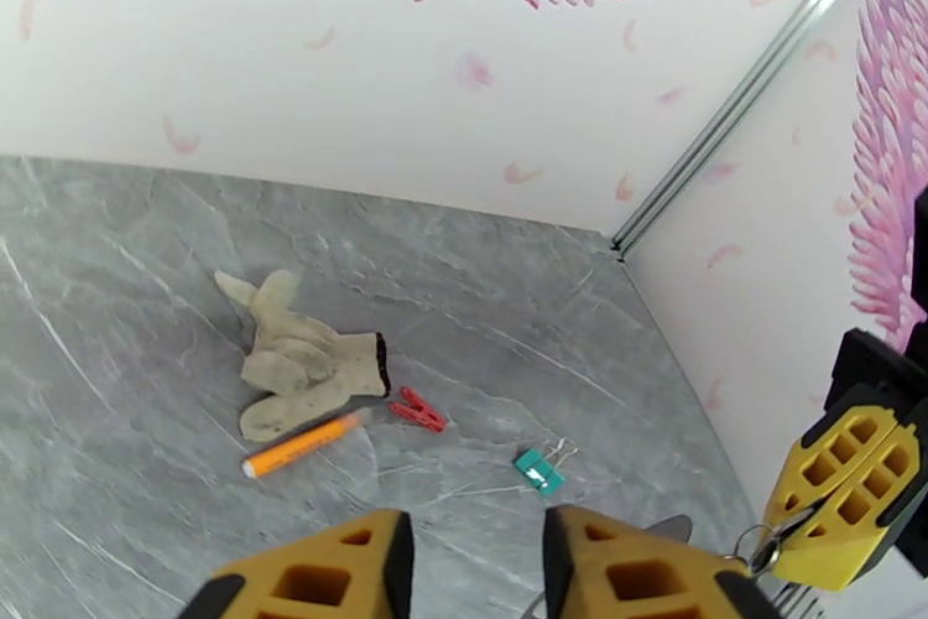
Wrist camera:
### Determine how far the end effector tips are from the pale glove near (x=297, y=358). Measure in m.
0.374

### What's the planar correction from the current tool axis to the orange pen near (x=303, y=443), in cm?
15.1 to the left and 22.6 down

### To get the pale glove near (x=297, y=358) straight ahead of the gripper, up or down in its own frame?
down

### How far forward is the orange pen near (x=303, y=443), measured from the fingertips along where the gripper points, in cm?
22.8

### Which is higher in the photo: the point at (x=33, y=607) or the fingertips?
the fingertips

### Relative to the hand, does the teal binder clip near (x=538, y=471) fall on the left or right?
right

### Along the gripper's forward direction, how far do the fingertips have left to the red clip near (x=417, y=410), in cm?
31.1

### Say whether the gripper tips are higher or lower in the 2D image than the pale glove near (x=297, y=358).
lower

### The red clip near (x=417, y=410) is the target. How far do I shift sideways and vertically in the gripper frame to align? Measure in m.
0.065 to the left and 0.258 down

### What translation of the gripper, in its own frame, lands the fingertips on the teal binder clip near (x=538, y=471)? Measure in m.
0.055 to the right, 0.330 down and 0.294 forward

